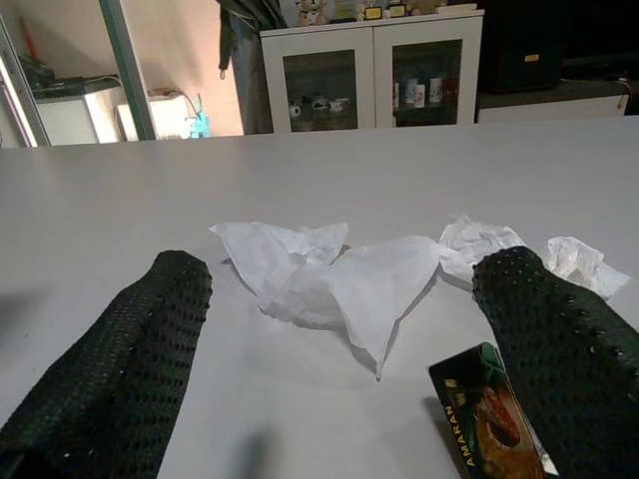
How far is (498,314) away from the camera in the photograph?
0.303 ft

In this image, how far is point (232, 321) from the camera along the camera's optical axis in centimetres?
22.4

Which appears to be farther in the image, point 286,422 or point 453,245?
point 453,245

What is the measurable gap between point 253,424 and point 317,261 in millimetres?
99

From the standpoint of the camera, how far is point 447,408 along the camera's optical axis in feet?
0.459

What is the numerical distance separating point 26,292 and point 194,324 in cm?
25.7

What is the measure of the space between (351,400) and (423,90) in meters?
1.236

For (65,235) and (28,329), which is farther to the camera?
(65,235)

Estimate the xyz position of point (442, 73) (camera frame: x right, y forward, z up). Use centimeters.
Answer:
(37.5, 123.4, 49.1)

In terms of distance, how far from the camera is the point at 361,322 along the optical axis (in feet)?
0.626

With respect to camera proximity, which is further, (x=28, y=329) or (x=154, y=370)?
(x=28, y=329)

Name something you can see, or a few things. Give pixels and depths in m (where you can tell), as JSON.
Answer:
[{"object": "small dark green packet", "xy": [488, 418], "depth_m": 0.131}, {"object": "white glass-fronted cabinet", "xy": [374, 70]}]

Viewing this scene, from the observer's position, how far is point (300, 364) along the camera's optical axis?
7.61 inches

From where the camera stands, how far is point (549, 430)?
0.075 meters

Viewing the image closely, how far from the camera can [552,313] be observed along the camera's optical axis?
74 mm

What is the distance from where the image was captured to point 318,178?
43.5 centimetres

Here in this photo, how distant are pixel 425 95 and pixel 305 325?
1.200 metres

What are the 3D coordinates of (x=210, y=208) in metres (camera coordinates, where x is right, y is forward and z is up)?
(-0.105, 0.386, 0.025)
